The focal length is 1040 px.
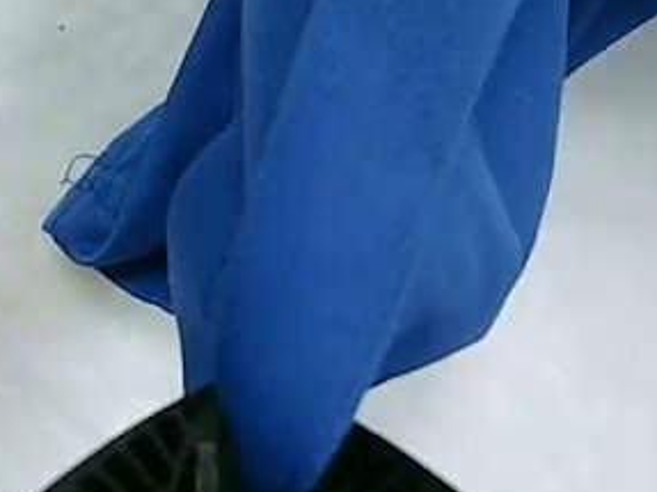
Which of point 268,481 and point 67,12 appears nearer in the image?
point 268,481

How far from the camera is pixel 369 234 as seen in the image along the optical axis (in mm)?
114

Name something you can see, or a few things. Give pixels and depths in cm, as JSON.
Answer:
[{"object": "blue shirt", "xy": [385, 65], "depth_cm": 11.0}]

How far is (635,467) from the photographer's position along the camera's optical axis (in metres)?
0.21

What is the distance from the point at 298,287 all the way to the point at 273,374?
0.01 m

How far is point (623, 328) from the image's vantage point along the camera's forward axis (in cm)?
19.8

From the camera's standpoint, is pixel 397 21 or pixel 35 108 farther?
pixel 35 108

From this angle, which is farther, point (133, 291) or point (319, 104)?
point (133, 291)

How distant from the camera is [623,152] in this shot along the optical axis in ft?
0.62

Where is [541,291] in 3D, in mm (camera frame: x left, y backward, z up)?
(-40, -197, -9)

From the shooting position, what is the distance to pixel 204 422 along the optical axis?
0.399 ft

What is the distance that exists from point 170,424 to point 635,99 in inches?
4.22

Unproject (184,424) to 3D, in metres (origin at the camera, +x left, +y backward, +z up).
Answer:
(0.017, -0.121, -0.021)

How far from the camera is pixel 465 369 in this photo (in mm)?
204

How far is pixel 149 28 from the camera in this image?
0.19m

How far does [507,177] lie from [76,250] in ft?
0.27

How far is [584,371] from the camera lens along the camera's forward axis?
201 mm

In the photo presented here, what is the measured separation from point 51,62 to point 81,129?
13mm
